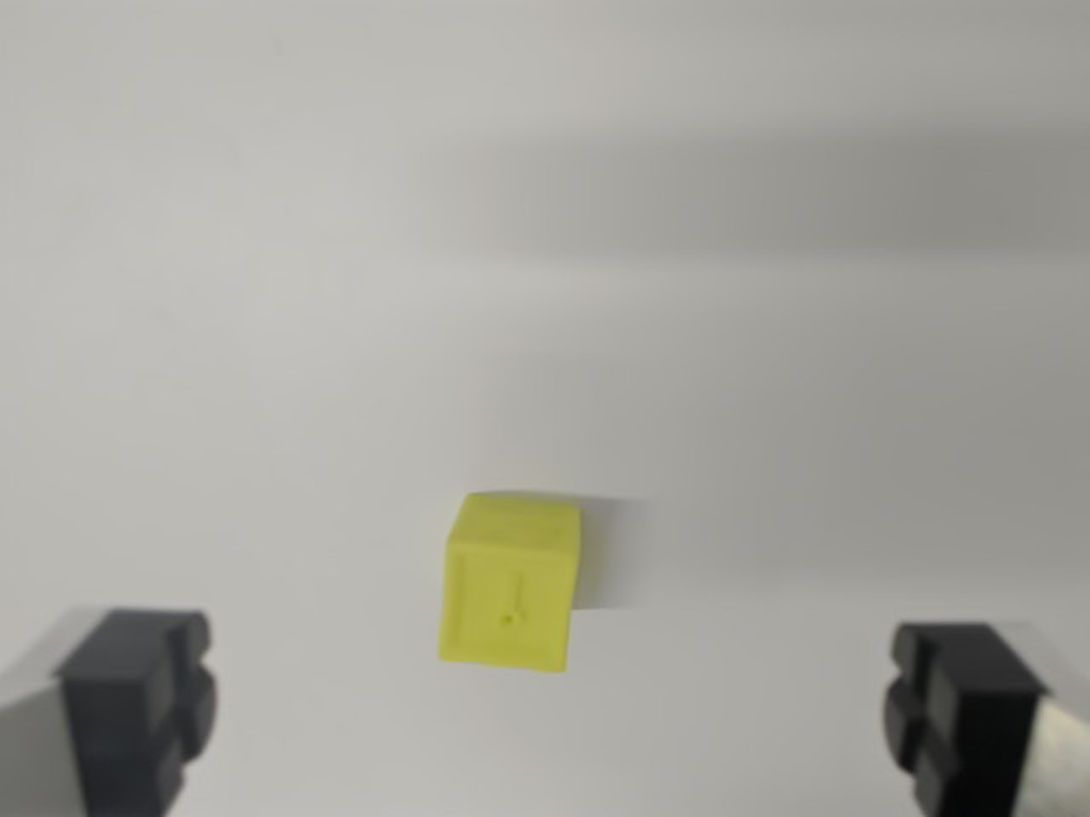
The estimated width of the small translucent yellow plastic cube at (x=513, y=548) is 52 mm.
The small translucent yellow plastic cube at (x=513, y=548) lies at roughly 350 mm from the camera.
